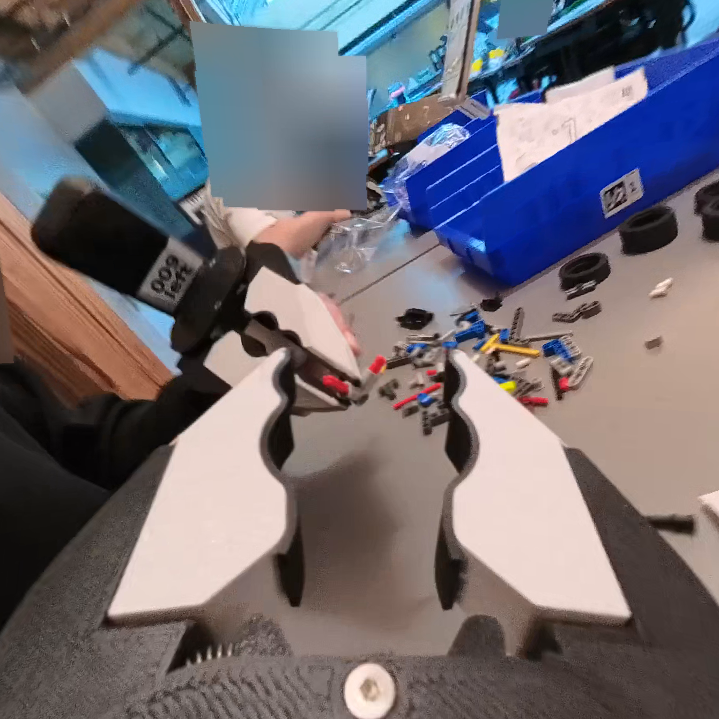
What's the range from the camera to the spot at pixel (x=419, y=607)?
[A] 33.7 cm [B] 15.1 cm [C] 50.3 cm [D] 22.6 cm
[D]
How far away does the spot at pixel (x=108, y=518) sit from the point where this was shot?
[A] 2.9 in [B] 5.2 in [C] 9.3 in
[A]
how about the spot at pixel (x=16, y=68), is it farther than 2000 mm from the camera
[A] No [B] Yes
[B]
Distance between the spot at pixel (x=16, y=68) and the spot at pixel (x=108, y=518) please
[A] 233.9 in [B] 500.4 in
[A]
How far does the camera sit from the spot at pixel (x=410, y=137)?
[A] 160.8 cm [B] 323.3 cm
[A]
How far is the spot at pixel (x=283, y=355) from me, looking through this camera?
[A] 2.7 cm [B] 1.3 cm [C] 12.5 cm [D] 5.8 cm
[C]
